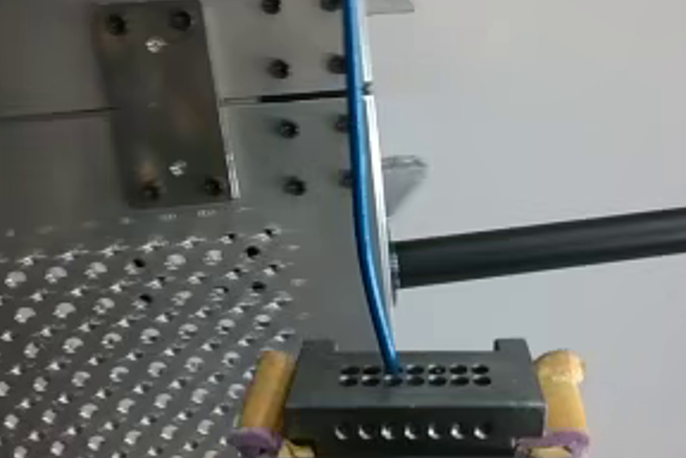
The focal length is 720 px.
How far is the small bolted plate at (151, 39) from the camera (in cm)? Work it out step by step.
Real span: about 9.7 cm
Edges: (144, 2), (181, 204)
Apparent span = sqrt((181 - 144)^2 + (204 - 2)^2) = 205 px
Distance = focal length * real span / apparent span = 720 * 9.7 / 205 = 34.1 cm
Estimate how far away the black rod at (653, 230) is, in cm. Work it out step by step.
Real span: about 2.6 cm
Edges: (651, 212), (656, 253)
Apparent span = sqrt((656 - 651)^2 + (253 - 212)^2) = 41 px
Distance = focal length * real span / apparent span = 720 * 2.6 / 41 = 45.7 cm
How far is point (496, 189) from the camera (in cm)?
43.2
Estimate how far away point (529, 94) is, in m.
0.41
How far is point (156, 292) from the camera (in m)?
0.39
